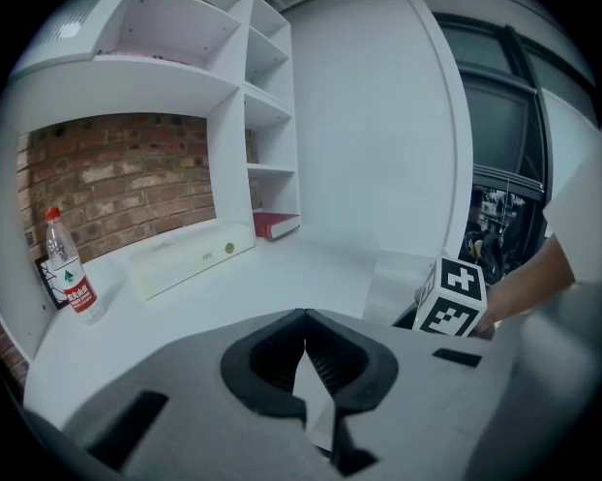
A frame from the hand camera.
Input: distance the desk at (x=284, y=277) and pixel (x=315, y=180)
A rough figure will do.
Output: My estimate is 0.76 metres.
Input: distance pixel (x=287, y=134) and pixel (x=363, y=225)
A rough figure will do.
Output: My estimate is 0.63 metres.
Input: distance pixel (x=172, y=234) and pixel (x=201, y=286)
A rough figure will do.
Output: My estimate is 0.31 metres.
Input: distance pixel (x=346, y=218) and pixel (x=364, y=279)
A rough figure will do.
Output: My estimate is 0.65 metres.
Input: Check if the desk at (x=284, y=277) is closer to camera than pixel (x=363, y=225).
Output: Yep
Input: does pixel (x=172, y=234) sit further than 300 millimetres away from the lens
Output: Yep
